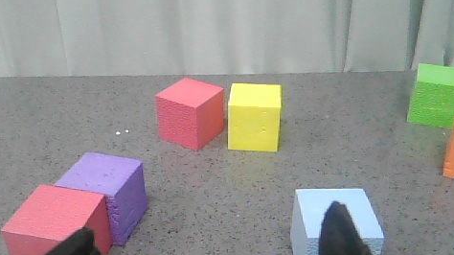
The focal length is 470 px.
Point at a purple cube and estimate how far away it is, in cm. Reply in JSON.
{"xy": [112, 175], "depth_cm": 42.7}
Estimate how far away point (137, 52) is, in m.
0.740
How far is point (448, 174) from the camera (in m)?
0.520
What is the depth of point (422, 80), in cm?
59.5
